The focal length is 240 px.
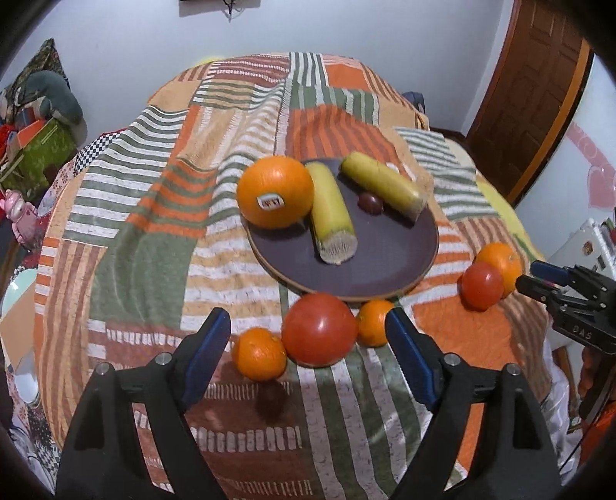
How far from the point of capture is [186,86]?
1.196ft

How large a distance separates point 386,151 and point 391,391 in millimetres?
310

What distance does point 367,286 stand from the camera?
18.7 cm

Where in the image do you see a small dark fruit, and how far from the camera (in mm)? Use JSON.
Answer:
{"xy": [370, 202], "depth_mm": 240}

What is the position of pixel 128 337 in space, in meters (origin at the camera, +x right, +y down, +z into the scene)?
(-0.150, 0.074, 0.143)

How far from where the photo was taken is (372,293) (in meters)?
0.177

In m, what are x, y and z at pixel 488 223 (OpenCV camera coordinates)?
(0.255, -0.035, 0.265)

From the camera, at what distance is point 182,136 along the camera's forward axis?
31.6cm

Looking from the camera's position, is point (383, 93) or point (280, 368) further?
point (383, 93)

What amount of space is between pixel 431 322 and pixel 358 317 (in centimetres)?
6.8

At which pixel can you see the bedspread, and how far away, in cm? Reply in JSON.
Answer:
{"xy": [154, 238], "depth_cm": 19.9}

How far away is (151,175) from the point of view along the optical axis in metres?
0.260

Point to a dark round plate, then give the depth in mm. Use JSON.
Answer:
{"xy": [377, 265], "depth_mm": 208}

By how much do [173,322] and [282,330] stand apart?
89mm

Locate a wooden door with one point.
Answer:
(539,92)

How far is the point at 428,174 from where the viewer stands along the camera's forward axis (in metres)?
0.293

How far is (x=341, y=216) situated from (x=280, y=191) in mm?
56

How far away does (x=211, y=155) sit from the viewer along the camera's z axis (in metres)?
0.298

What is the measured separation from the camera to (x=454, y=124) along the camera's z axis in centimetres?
166.8

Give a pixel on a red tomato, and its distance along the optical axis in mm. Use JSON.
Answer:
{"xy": [318, 329], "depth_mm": 131}

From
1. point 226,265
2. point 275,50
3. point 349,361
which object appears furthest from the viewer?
point 275,50

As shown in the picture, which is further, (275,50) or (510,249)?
(275,50)

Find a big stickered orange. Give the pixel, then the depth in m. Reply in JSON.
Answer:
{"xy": [275, 192], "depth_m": 0.173}
